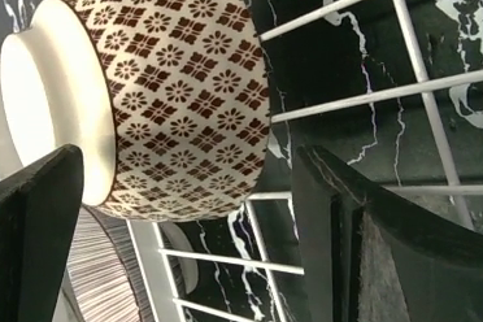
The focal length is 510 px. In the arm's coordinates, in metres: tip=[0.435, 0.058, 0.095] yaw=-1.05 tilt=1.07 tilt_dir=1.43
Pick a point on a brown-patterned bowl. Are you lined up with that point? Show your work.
Brown-patterned bowl: at (138, 66)
Spot straight below the gripper: (241, 139)
Offset right in the image: about -0.017 m
Offset up in the image: about 0.024 m
Image right, in the arm's axes = (cos(yaw), sin(yaw)) = (cos(-1.05), sin(-1.05)) = (0.498, -0.867)
Image up, in the arm's axes = (-sin(yaw), cos(yaw)) = (0.867, 0.498)
Move = offset right * image right + offset up * image up = -0.017 * (0.498, -0.867) + 0.024 * (0.867, 0.498) = (0.012, 0.027) m
New position = tip + move = (0.435, 0.058) + (0.012, 0.027) = (0.447, 0.085) m
Length of the move = sqrt(0.012^2 + 0.027^2) = 0.030 m
Lined up (within 0.02 m)? 0.030 >= 0.02, so no
